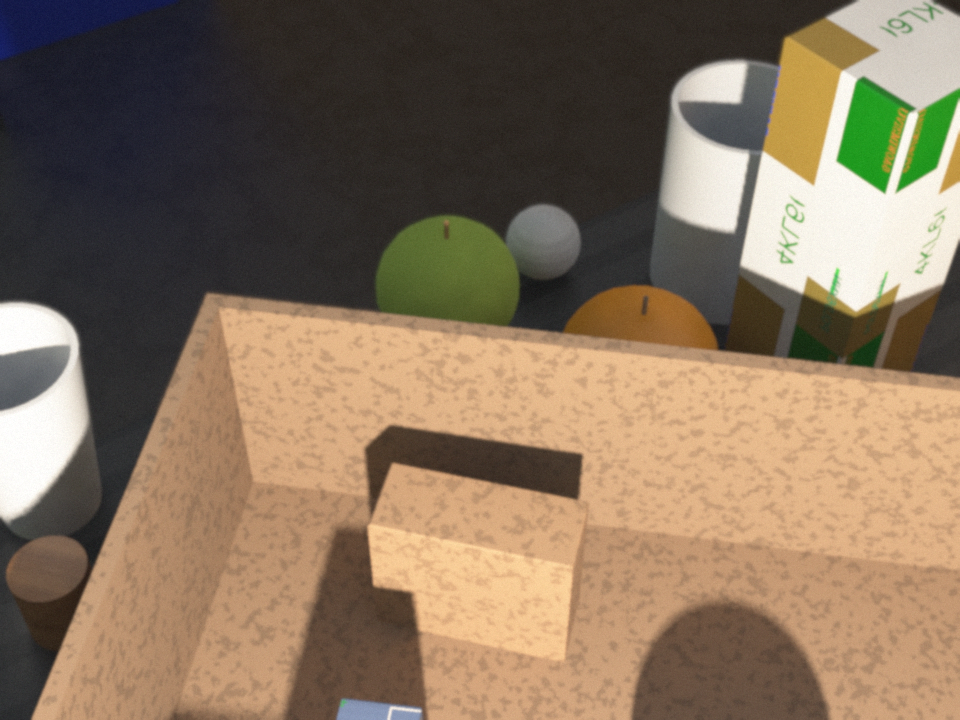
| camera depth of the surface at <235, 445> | 60.8 cm. |
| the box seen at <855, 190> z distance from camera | 54.7 cm. |
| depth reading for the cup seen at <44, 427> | 56.5 cm. |
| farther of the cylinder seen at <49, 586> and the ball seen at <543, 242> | The ball. |
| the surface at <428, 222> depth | 67.9 cm. |
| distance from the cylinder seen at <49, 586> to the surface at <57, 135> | 161.1 cm. |
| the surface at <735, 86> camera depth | 69.4 cm. |
